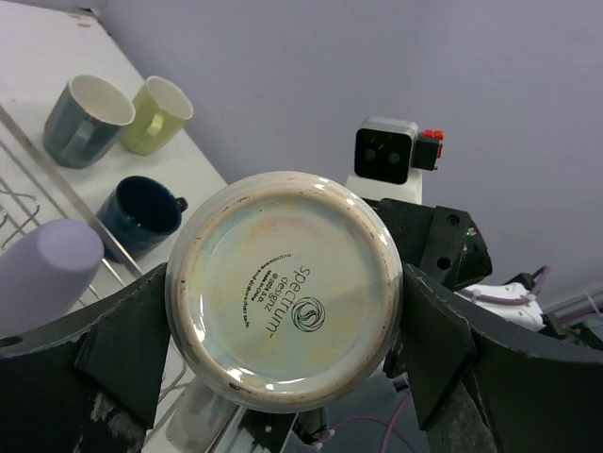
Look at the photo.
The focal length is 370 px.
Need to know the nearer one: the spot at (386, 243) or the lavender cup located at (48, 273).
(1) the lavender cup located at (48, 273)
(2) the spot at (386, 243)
2
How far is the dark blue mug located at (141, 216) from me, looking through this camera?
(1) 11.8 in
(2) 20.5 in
2
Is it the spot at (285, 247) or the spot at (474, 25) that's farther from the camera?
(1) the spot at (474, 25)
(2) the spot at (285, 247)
1
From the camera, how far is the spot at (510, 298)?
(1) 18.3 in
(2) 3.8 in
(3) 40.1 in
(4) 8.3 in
1
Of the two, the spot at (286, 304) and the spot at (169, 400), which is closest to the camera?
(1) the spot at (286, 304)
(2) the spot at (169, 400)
1
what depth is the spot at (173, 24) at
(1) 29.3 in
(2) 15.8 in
1
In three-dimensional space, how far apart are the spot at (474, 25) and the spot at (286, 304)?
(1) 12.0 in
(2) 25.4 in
2
